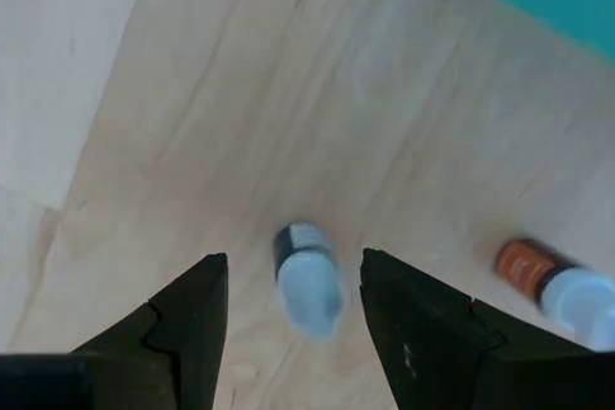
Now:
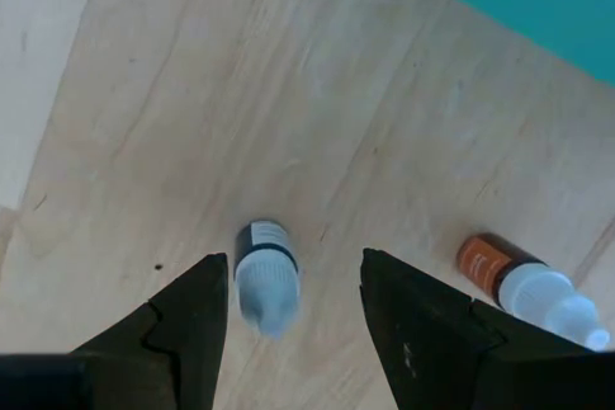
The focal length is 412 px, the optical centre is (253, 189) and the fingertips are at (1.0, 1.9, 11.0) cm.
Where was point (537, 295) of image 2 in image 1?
[583, 300]
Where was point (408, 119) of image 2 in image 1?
[449, 123]
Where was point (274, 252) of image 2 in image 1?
[316, 255]
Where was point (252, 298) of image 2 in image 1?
[298, 300]
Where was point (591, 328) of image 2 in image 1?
out of view
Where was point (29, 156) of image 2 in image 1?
[74, 158]
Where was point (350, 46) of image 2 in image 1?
[392, 49]
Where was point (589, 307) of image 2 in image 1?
out of view
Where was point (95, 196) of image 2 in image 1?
[135, 198]
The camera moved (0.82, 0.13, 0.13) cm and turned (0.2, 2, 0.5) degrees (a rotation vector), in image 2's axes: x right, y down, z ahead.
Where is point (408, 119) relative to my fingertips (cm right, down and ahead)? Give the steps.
Same point in image 1: (449, 123)
Lens distortion: small
Corrected for the turn = (449, 123) rotated by (-0.2, -2, -0.5) degrees = (431, 124)
Disparity in x = 431 − 408 = 23 px
Pixels from centre = 431 − 253 = 178 px
Depth = (focal length × move right − pixels from centre × move ahead) ÷ disparity = (412 × 0.82 − 178 × 0.13) ÷ 23 = (337.84 − 23.14) ÷ 23 = 314.7 ÷ 23 = 13.7 cm
Right of the camera = (x − centre x) × depth ÷ focal length = (408 − 253) × 13.7 ÷ 412 = 5.2 cm
Down from the camera = (y − centre y) × depth ÷ focal length = (119 − 189) × 13.7 ÷ 412 = -2.3 cm
Offset = (right, down, depth) − fingertips = (5.2, -2.3, 13.7) − (1.0, 1.9, 11.0) = (4.2, -4.2, 2.7) cm
Between the fingers? no
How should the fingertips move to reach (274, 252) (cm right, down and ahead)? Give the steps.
Same point in image 1: (316, 255)
Lens distortion: small
Corrected for the turn = (316, 255) rotated by (-0.2, -2, -0.5) degrees = (302, 256)
Disparity in x = 302 − 274 = 28 px
Pixels from centre = 302 − 253 = 49 px
Depth = (focal length × move right − pixels from centre × move ahead) ÷ disparity = (412 × 0.82 − 49 × 0.13) ÷ 28 = (337.84 − 6.37) ÷ 28 = 331.47 ÷ 28 = 11.8 cm
Right of the camera = (x − centre x) × depth ÷ focal length = (274 − 253) × 11.8 ÷ 412 = 0.6 cm
Down from the camera = (y − centre y) × depth ÷ focal length = (252 − 189) × 11.8 ÷ 412 = 1.8 cm
Offset = (right, down, depth) − fingertips = (0.6, 1.8, 11.8) − (1.0, 1.9, 11.0) = (-0.4, -0.1, 0.8) cm
Between the fingers? maybe
